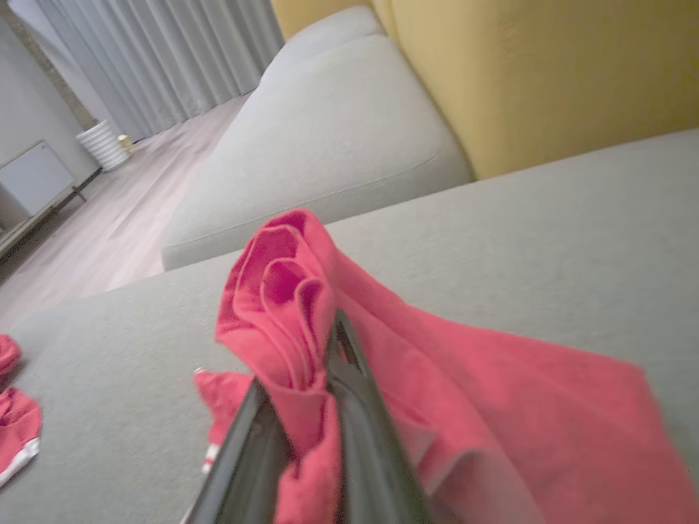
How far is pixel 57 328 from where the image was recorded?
439mm

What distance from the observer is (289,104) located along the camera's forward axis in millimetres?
912

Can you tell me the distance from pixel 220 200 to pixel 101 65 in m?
3.832

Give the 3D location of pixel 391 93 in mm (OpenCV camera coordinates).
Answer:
(82, -338, 762)

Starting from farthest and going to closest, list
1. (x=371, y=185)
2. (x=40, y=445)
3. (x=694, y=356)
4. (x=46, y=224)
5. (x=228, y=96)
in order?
(x=228, y=96) → (x=46, y=224) → (x=371, y=185) → (x=40, y=445) → (x=694, y=356)

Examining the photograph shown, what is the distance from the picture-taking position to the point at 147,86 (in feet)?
11.226

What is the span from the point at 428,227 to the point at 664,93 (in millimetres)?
321

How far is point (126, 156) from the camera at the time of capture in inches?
124.05

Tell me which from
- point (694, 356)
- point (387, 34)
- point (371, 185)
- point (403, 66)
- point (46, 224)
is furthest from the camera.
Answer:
point (46, 224)

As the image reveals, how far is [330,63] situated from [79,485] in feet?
3.931

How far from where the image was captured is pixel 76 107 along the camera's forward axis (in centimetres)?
289.1

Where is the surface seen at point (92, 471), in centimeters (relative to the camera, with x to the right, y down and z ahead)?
(-19.3, 15.8, 23.5)

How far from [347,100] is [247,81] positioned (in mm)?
3155

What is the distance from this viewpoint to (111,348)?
34.8 centimetres

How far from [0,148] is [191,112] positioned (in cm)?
171.1

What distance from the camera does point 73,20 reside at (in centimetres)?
303.3

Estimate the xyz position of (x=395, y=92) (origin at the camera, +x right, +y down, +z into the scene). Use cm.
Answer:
(9.1, -34.1, 76.6)

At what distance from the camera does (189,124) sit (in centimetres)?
333.0

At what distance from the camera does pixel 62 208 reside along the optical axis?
2719 mm

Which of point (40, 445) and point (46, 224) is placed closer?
point (40, 445)

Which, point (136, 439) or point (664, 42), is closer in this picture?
point (136, 439)

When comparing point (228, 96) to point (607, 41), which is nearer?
point (607, 41)

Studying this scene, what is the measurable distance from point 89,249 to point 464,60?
1.978 metres
